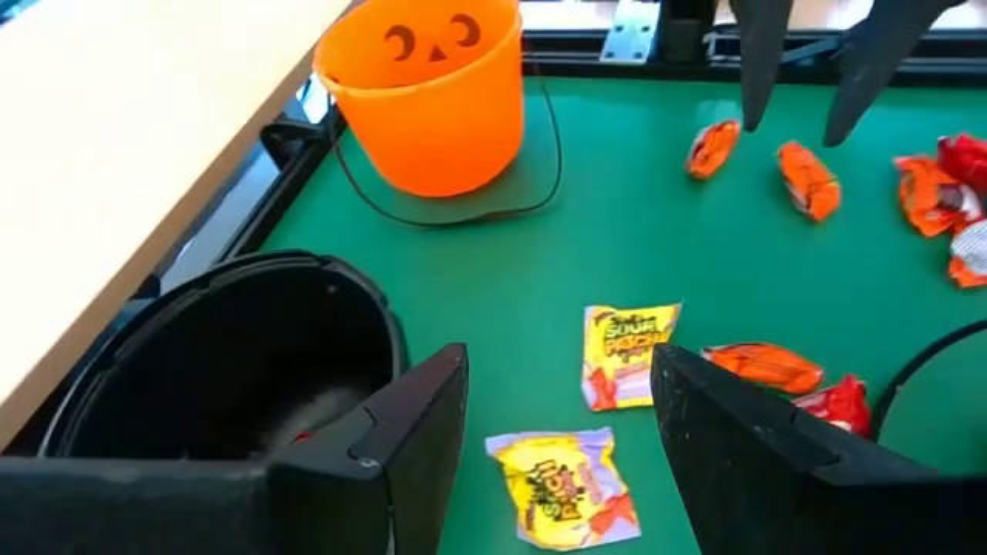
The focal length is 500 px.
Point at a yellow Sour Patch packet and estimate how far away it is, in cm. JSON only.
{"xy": [622, 332], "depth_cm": 34.3}
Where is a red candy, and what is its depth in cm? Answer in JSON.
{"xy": [838, 403], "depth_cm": 29.5}
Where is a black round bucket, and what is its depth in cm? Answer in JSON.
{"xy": [252, 355], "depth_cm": 32.2}
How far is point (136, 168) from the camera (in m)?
0.55
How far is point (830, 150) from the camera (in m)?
0.44
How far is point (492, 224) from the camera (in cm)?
44.8
